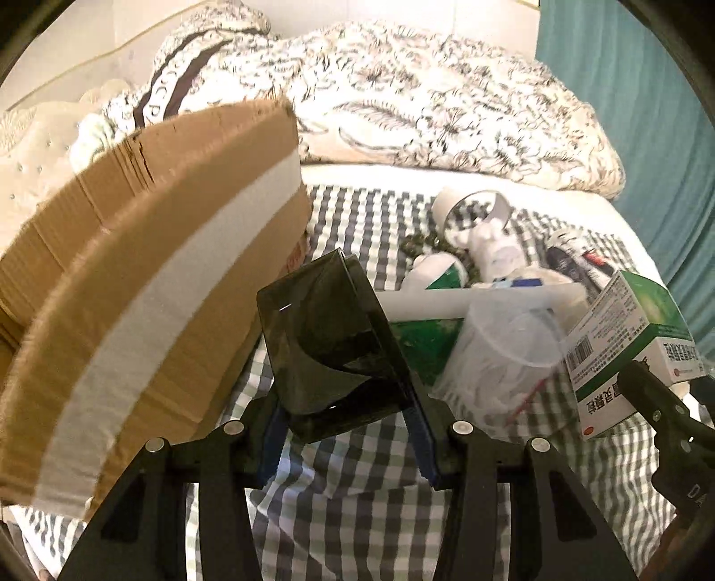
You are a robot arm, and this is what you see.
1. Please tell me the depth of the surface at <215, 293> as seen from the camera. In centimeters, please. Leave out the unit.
12.9
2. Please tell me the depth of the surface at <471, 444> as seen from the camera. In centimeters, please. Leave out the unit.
6.7
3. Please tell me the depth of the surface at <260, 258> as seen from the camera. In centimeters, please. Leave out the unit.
16.5
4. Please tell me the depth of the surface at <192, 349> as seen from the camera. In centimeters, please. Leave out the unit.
11.9
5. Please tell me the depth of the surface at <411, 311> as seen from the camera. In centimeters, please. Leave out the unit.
16.6
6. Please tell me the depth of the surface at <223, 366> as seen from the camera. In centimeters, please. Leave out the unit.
14.9
